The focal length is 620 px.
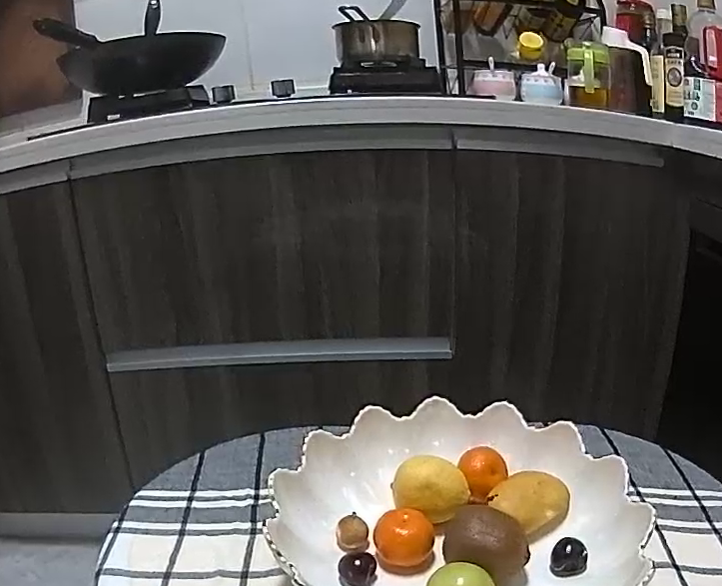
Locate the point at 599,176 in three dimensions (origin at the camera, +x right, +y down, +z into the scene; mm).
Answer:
(385, -206, 940)

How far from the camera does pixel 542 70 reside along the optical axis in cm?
116.5

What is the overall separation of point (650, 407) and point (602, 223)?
14.06 inches

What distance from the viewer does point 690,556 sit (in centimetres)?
43.8

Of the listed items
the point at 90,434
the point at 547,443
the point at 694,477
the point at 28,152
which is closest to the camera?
the point at 547,443

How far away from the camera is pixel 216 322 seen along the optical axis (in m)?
0.993

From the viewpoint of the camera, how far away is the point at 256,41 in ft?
4.560

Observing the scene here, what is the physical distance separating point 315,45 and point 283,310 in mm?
757

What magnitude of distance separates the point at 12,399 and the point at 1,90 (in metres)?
0.854

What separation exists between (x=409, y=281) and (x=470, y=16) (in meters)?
0.715

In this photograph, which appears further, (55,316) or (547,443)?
(55,316)

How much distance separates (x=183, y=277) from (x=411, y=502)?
63.5 cm

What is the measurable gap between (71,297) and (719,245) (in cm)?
104.4

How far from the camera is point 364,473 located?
506mm

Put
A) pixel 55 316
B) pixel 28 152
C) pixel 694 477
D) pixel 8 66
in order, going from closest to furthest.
pixel 694 477
pixel 28 152
pixel 55 316
pixel 8 66

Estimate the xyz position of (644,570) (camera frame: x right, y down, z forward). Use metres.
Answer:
(0.192, 0.164, 0.341)

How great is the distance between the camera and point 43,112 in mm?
1371

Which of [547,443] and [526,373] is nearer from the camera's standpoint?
[547,443]

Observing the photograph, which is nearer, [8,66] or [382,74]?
[382,74]

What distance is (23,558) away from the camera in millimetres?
1064

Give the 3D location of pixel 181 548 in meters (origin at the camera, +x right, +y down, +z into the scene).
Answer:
(-0.146, 0.206, 0.455)

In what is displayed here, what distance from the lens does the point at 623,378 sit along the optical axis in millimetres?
1046

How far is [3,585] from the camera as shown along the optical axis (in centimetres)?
98.1
